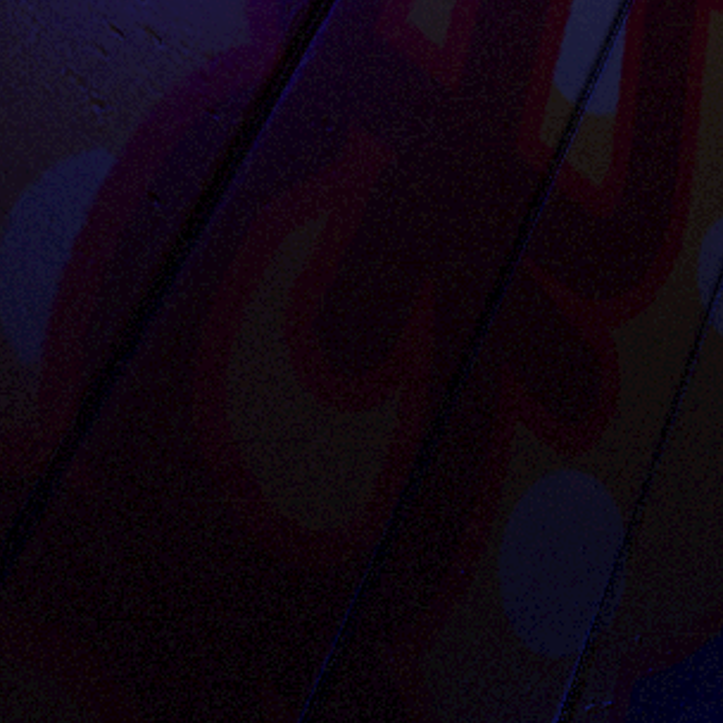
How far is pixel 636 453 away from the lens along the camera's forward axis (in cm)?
267

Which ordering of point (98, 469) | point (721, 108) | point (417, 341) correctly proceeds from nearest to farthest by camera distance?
point (98, 469) → point (417, 341) → point (721, 108)

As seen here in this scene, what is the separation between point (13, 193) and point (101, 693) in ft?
3.52

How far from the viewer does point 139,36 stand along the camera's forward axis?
5.39 feet

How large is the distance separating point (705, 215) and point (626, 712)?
169cm

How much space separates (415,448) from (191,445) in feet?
2.17

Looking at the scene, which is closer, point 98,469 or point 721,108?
point 98,469

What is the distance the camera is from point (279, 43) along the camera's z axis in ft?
6.14

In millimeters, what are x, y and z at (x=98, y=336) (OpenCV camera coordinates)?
(-572, -53, 1563)

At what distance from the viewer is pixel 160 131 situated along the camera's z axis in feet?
5.47

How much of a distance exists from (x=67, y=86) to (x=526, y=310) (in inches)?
56.7

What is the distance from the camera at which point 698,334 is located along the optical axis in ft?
9.48

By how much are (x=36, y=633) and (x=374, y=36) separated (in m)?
1.68

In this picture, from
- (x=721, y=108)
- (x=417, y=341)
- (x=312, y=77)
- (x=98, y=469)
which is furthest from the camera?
(x=721, y=108)

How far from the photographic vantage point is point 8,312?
4.74 feet

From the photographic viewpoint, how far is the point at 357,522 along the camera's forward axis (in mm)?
1978

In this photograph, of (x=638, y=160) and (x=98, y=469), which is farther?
(x=638, y=160)

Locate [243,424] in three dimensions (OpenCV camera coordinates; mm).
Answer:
(-290, 151, 1779)

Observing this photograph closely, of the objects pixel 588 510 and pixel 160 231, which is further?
pixel 588 510

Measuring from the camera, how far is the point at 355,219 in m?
2.00

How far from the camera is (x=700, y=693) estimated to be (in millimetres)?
2849

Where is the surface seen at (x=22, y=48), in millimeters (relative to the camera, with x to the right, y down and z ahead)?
(-705, -648, 1481)

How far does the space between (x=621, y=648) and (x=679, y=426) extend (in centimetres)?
76
